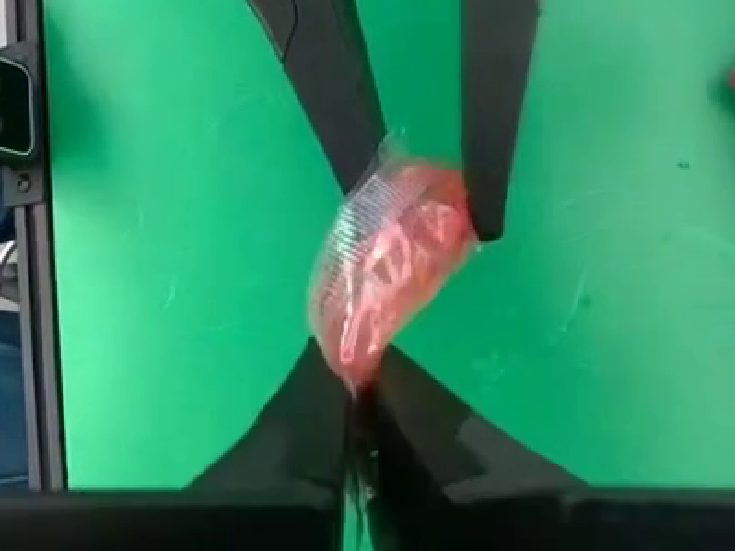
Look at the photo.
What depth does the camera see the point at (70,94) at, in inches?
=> 10.3
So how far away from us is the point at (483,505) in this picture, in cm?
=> 5.4
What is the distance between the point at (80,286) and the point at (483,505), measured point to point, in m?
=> 0.252
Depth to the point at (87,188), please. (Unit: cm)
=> 26.0
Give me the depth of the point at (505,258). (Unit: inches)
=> 8.7
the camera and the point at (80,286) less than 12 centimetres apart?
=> no
